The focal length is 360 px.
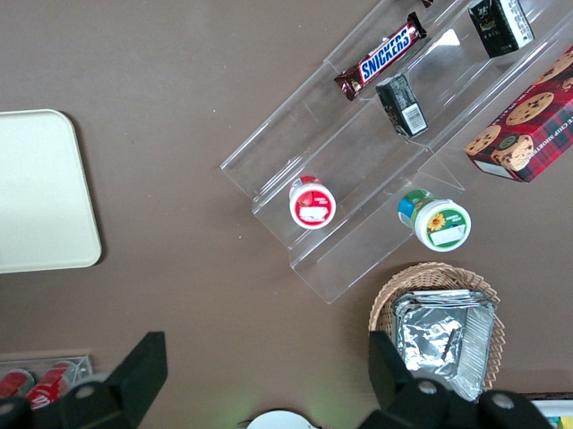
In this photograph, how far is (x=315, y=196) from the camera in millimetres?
390

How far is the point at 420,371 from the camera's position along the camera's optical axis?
624 mm

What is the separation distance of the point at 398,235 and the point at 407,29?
0.27 meters

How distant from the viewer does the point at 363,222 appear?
0.57 m

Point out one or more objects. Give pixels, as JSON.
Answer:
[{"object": "cream tray", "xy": [40, 191]}, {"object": "clear stepped rack", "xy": [393, 133]}]

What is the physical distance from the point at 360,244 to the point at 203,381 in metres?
0.40

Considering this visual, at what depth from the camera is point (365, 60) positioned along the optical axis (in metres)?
0.44

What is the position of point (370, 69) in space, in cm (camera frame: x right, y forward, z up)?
(9.8, 44.8, 18.0)

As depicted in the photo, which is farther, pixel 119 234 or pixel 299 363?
pixel 299 363

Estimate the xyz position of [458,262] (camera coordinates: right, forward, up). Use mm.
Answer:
(290, 621, -88)

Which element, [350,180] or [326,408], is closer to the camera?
[350,180]

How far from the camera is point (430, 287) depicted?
0.60m

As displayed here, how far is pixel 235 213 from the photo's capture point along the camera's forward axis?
58.0 cm

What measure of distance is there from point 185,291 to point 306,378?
0.28 m

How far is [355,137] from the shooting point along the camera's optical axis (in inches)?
21.85

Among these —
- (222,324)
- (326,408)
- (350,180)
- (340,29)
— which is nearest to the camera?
(340,29)

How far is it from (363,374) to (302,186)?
0.47 metres

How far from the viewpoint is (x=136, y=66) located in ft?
1.69
